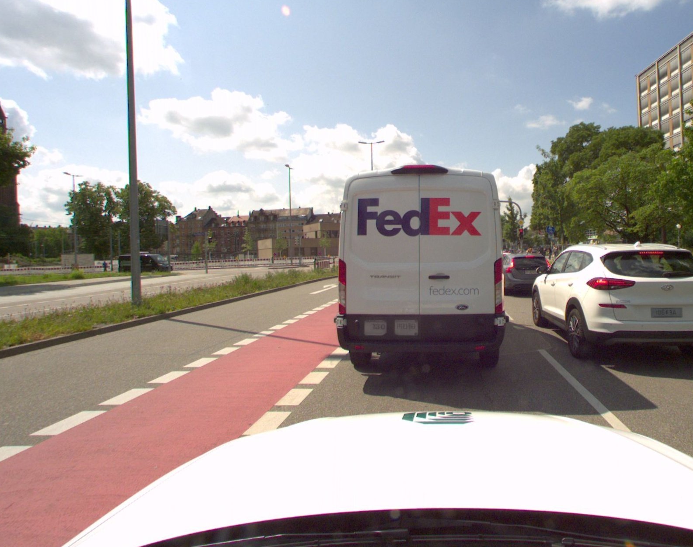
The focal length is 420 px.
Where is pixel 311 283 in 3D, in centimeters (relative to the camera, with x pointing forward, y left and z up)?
(2149, 144, -47)

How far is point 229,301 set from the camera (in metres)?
14.2

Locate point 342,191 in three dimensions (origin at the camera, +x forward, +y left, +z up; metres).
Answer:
(4.99, 0.01, 0.94)

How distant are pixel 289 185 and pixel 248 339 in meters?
48.8

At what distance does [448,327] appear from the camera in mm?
4707

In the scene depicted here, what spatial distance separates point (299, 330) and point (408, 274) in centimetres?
431

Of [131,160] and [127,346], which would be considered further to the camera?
[131,160]

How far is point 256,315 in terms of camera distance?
36.7 ft

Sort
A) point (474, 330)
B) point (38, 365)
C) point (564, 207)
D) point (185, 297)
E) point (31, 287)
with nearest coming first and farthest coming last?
point (474, 330), point (38, 365), point (185, 297), point (564, 207), point (31, 287)

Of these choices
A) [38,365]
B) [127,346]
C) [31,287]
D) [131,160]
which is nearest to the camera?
[38,365]

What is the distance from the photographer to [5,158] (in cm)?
2810

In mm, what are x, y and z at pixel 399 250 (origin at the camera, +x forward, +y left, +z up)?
(4894, -649, 258)

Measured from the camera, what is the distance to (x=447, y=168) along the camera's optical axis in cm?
480

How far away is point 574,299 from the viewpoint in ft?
17.8

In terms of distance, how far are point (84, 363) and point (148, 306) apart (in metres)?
4.53

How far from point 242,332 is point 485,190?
231 inches

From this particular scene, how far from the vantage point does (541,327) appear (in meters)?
8.05

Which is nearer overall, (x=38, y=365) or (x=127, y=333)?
(x=38, y=365)

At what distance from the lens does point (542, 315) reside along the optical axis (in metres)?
7.72

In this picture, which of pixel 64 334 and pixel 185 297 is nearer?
pixel 64 334

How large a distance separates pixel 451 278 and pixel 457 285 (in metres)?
0.26

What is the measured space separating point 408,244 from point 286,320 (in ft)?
18.8

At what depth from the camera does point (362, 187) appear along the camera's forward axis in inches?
200
